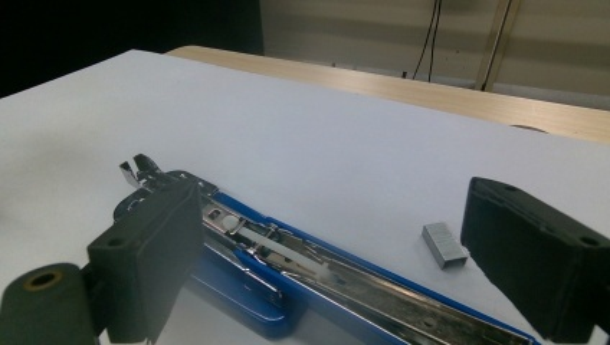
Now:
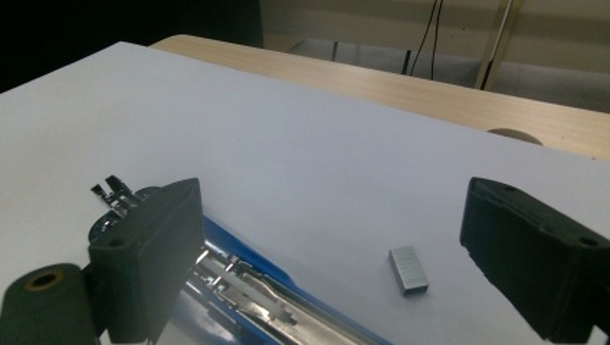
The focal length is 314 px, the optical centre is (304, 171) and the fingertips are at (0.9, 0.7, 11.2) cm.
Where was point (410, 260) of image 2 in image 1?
[445, 234]
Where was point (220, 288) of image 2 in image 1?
[261, 253]
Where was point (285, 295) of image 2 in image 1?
[331, 258]
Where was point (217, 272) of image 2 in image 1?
[256, 240]
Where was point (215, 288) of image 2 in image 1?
[255, 253]
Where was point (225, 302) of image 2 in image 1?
[268, 265]
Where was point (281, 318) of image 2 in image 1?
[329, 279]
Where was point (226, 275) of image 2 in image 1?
[266, 242]
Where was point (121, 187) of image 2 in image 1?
[148, 167]
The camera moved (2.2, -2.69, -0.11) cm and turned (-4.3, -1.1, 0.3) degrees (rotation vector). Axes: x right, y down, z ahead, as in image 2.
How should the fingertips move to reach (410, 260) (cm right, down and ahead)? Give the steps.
Same point in image 1: (445, 234)
Lens distortion: small
With the camera's turn undone = (445, 234) rotated by (4.3, 1.1, -0.3) degrees = (451, 209)
Disparity in y = 209 - 260 = -51 px
Pixels from centre = 209 - 171 = 38 px
Depth = (focal length * move down - pixels from centre * move ahead) / disparity = (314 * (-2.69) - 38 * (-0.11)) / (-51) = (-844.66 - (-4.18)) / (-51) = -840.48 / (-51) = 16.5 cm
Right of the camera = (x - centre x) * depth / focal length = (410 - 304) * 16.5 / 314 = 5.6 cm
Down from the camera = (y - centre y) * depth / focal length = (260 - 171) * 16.5 / 314 = 4.7 cm
From the fingertips = (right, down, depth) - fingertips = (5.6, 4.7, 16.5) - (0.9, 0.7, 11.2) = (4.7, 4.0, 5.3) cm
Between the fingers? no
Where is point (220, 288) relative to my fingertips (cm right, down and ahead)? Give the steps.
Same point in image 1: (261, 253)
Lens distortion: small
With the camera's turn undone = (261, 253) rotated by (4.3, 1.1, -0.3) degrees = (268, 228)
Disparity in y = 228 - 288 = -60 px
Pixels from centre = 228 - 171 = 57 px
Depth = (focal length * move down - pixels from centre * move ahead) / disparity = (314 * (-2.69) - 57 * (-0.11)) / (-60) = (-844.66 - (-6.27)) / (-60) = -838.39 / (-60) = 14.0 cm
Right of the camera = (x - centre x) * depth / focal length = (220 - 304) * 14.0 / 314 = -3.7 cm
Down from the camera = (y - centre y) * depth / focal length = (288 - 171) * 14.0 / 314 = 5.2 cm
From the fingertips = (right, down, depth) - fingertips = (-3.7, 5.2, 14.0) - (0.9, 0.7, 11.2) = (-4.6, 4.5, 2.8) cm
Between the fingers? no
